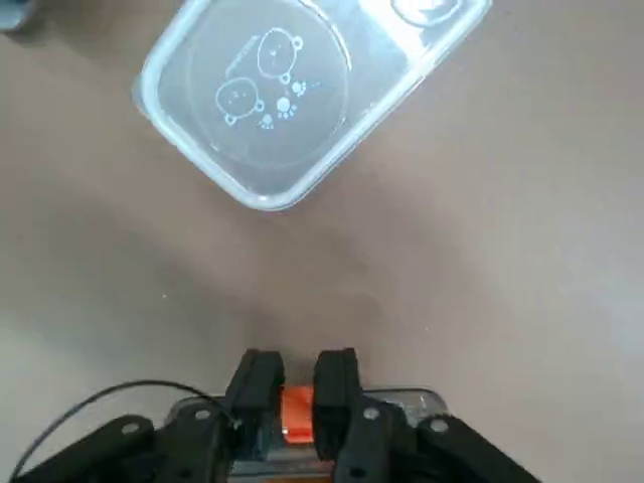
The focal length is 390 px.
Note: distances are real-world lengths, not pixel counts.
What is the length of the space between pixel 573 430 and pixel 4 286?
456 mm

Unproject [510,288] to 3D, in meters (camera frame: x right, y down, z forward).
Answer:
(0.129, 0.030, 0.269)

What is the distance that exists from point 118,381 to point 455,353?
10.46 inches

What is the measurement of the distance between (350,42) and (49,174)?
19.9 cm

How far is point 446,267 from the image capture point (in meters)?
0.26

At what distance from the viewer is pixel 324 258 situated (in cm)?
26.2

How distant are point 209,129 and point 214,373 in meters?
0.19

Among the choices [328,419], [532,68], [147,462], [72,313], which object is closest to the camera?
[147,462]

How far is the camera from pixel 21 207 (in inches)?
9.84

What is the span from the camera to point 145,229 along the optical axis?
10.06 inches

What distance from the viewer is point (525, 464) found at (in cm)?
34.1

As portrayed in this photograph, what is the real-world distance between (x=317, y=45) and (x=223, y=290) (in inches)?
6.59

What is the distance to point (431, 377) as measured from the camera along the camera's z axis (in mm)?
302

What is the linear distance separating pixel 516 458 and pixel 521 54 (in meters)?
0.32

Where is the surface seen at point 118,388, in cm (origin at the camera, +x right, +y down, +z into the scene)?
(-16.7, 11.5, 31.1)

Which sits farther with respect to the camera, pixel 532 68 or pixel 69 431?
pixel 69 431

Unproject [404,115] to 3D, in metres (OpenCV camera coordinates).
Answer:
(0.046, -0.075, 0.225)

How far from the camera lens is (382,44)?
20.9 centimetres

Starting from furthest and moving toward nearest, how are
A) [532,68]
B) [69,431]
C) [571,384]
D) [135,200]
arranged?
[69,431] > [571,384] > [135,200] > [532,68]

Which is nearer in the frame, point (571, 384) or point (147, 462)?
point (147, 462)

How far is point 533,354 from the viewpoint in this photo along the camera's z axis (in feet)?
0.96

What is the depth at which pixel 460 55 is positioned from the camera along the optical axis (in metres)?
0.21

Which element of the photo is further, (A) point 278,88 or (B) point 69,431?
(B) point 69,431
